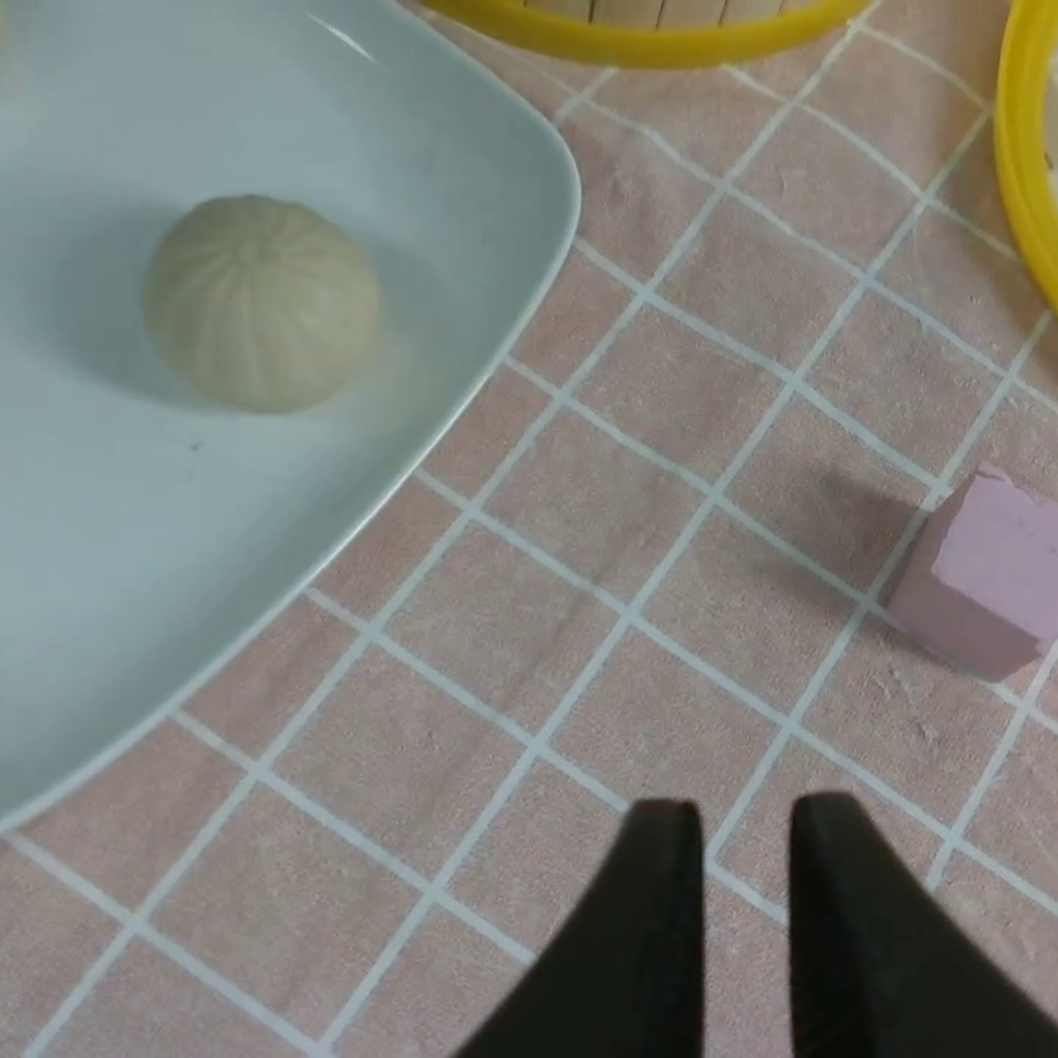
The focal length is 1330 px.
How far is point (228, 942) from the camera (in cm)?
28.7
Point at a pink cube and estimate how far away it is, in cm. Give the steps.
Position in the image: (988, 592)
Edges: (946, 661), (1038, 499)
Span in the image = sqrt((1038 - 946)^2 + (661 - 499)^2) = 186 px
Physical span: about 4.7 cm
Depth = focal length * physical span / span in the image = 1330 * 4.7 / 186 = 33.6 cm
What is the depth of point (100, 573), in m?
0.305
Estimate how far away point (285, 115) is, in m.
0.353
